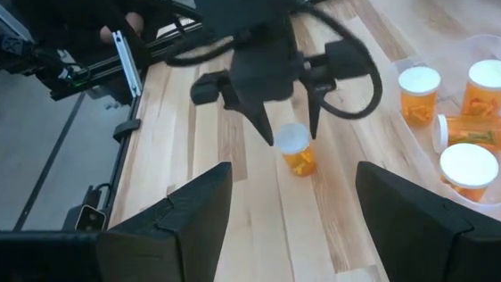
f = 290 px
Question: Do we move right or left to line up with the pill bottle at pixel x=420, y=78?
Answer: Right.

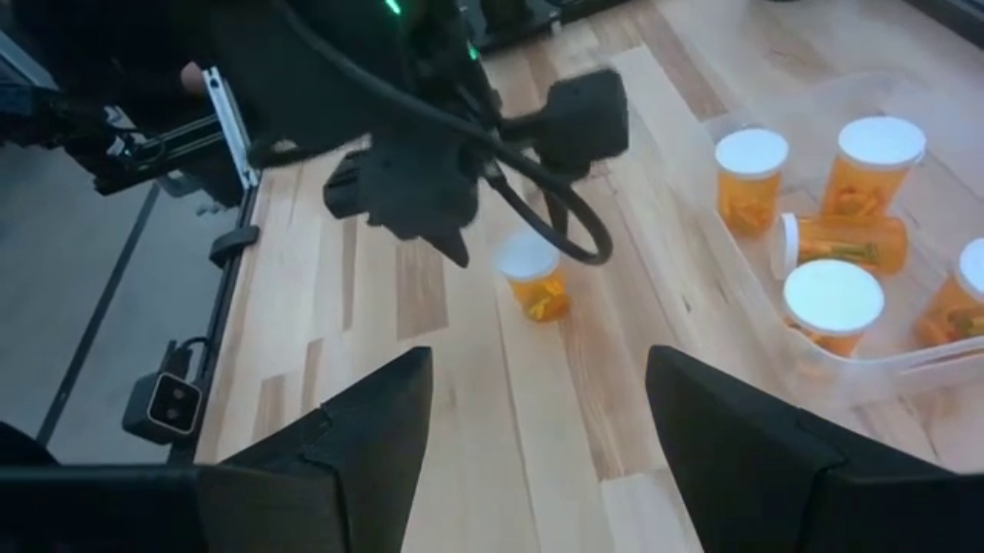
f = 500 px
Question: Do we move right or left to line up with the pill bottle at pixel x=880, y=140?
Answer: Right.

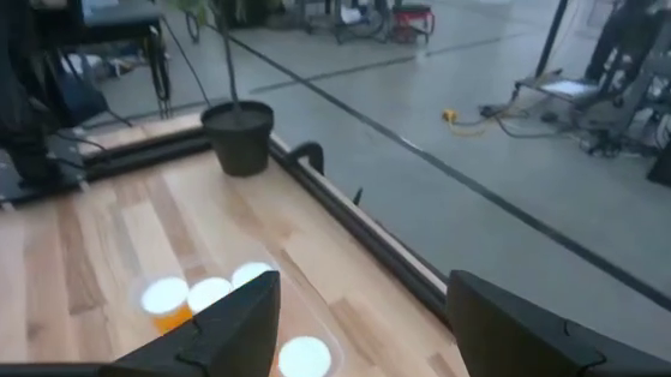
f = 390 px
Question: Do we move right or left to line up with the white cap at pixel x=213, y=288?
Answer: Left.

